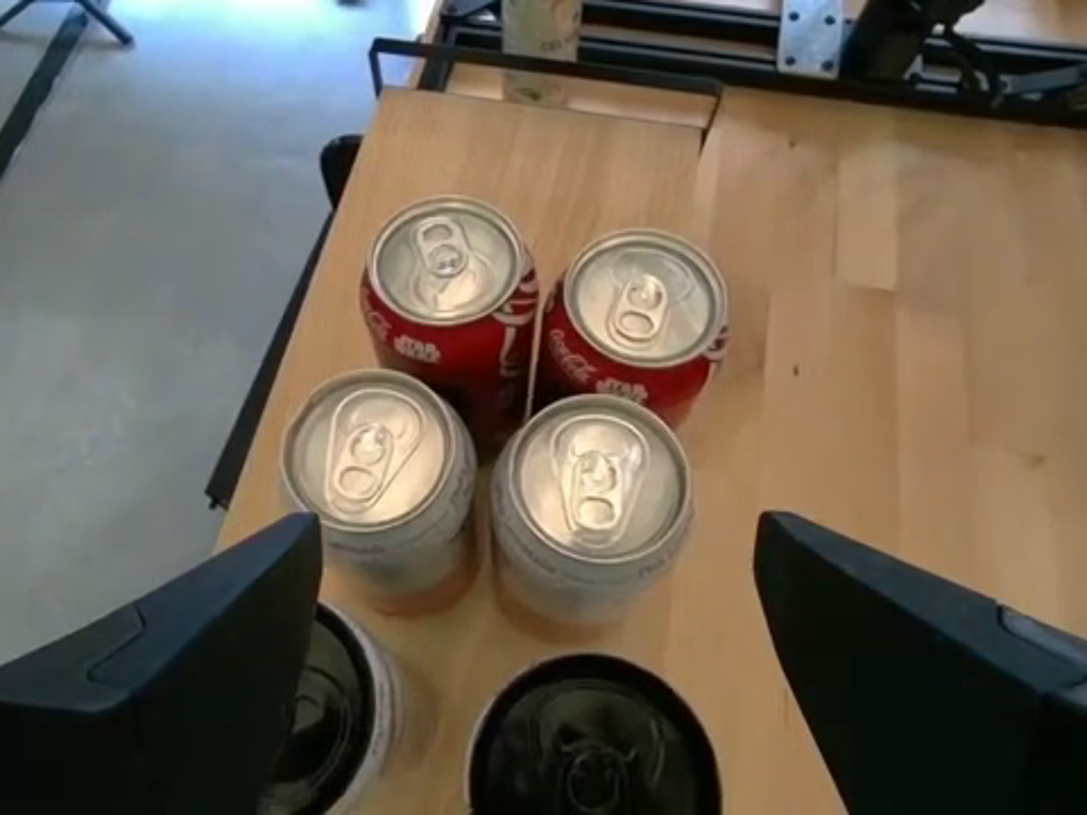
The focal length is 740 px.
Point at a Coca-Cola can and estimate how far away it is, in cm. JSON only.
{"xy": [447, 286], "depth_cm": 24.8}
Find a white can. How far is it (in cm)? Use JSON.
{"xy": [542, 87], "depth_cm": 57.3}
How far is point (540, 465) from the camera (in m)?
0.221
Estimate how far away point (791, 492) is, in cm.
48.6
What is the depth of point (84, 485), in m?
1.330
